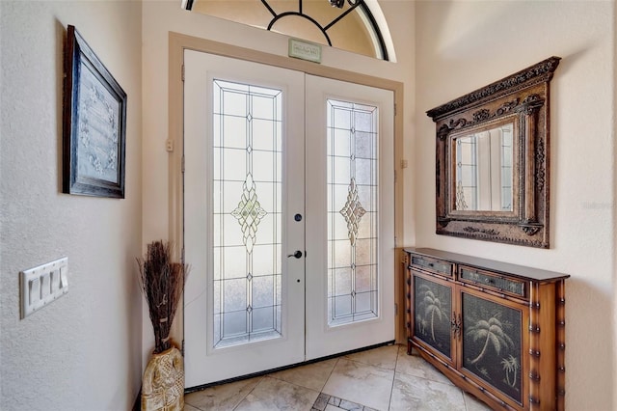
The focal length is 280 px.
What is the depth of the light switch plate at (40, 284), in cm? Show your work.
Edges: (67, 257), (20, 319)
True span ≈ 23.9 cm
Apparent span = √((67 − 20)² + (319 − 257)²) = 78 px
Depth = focal length × true span ÷ apparent span = 280 × 23.9 ÷ 78 = 85.8 cm
